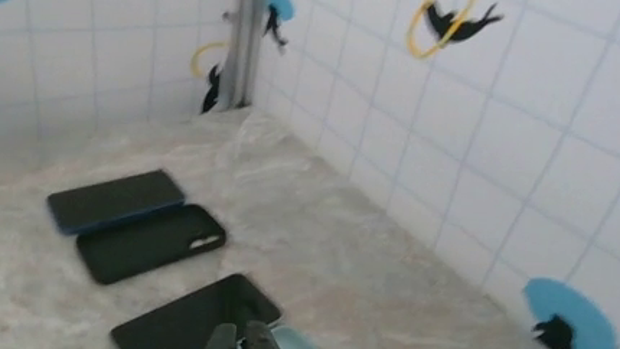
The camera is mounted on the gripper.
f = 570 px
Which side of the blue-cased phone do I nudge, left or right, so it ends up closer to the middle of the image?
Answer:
Left
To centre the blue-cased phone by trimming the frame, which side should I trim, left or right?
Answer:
Right
